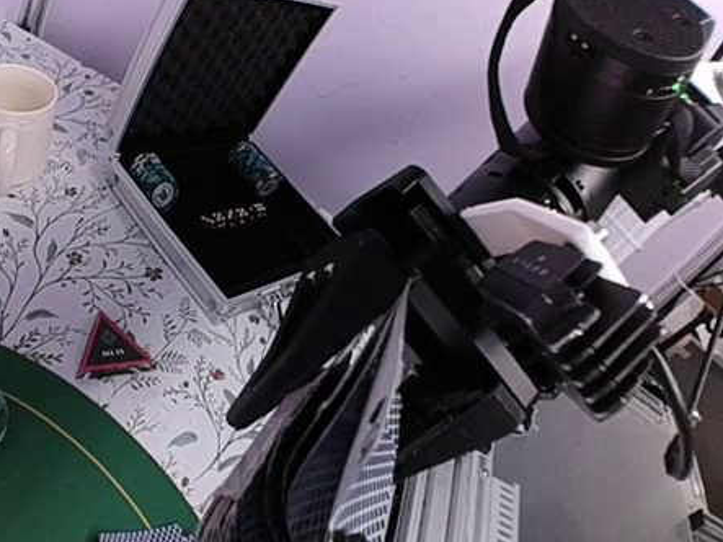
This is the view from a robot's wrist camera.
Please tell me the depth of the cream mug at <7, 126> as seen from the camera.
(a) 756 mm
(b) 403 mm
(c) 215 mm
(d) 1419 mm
b
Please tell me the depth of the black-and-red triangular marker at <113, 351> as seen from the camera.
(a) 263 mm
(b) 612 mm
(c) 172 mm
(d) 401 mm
d
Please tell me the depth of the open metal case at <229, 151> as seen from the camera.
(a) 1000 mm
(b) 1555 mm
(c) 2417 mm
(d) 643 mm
d
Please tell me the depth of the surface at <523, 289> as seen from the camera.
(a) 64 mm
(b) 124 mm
b
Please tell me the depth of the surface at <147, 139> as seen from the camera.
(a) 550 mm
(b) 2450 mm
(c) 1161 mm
a
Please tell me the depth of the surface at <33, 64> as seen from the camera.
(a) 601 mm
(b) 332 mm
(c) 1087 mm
a
